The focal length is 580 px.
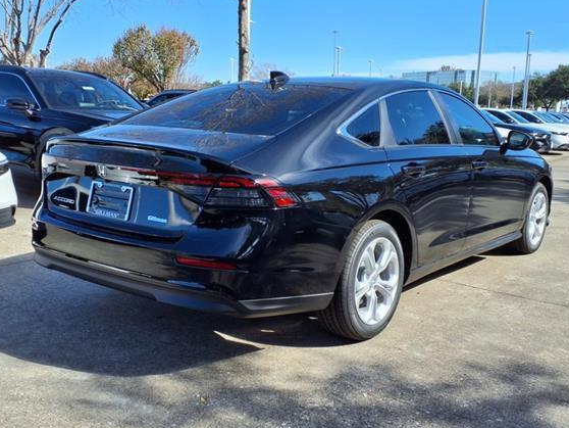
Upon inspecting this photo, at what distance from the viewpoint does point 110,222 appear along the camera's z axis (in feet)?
10.4

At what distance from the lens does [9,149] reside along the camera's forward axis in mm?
7576

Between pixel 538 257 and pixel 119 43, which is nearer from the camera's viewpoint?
pixel 538 257

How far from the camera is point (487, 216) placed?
4.72 m

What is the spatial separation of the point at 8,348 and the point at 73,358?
453 mm

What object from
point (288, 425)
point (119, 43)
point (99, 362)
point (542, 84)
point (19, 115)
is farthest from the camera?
point (542, 84)

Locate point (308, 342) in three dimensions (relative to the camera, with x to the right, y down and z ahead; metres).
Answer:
(0.15, 0.80, 3.61)

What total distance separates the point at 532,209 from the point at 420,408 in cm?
346

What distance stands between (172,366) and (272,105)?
1.67 m

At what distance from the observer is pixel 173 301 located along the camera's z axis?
2.94 m

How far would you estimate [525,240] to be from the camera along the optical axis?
561 cm

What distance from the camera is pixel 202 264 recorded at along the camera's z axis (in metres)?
2.86

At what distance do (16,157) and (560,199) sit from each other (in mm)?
8394

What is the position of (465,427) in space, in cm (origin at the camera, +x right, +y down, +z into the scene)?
(84, 99, 269)

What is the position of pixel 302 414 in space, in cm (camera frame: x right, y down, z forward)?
(9, 96, 279)

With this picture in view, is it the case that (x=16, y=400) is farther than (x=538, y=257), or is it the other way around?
(x=538, y=257)

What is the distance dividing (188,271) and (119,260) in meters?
0.47

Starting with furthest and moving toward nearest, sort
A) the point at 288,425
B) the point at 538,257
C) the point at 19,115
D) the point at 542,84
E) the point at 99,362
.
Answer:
the point at 542,84 → the point at 19,115 → the point at 538,257 → the point at 99,362 → the point at 288,425

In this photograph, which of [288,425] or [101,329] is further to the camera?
[101,329]

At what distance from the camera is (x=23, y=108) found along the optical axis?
7.18 metres

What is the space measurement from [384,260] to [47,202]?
2.15 metres

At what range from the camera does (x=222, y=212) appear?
9.34ft

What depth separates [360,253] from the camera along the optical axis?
334cm
